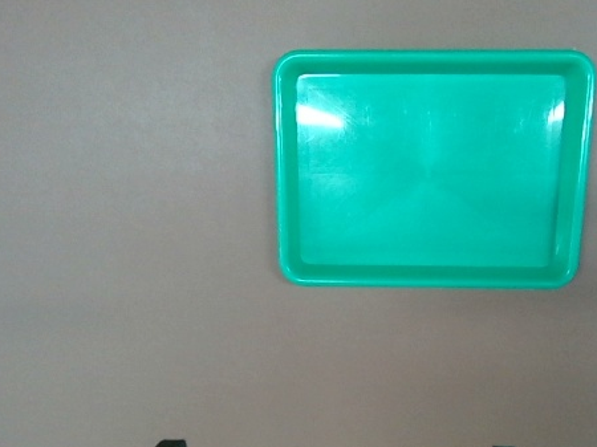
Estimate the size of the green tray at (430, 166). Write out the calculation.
Actual size ≈ 33.4 cm
Edges: (277, 169), (585, 169)
Size in pixels = 585 - 277 = 308 px
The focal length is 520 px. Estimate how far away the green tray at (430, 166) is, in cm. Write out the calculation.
Depth = focal length × actual size / size in pixels = 520 × 33.4 / 308 = 56.4 cm
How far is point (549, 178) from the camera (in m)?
0.579
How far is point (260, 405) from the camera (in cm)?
66.1
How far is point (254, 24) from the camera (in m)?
0.550
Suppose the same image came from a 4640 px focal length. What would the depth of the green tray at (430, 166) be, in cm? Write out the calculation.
Depth = focal length × actual size / size in pixels = 4640 × 33.4 / 308 = 503.2 cm
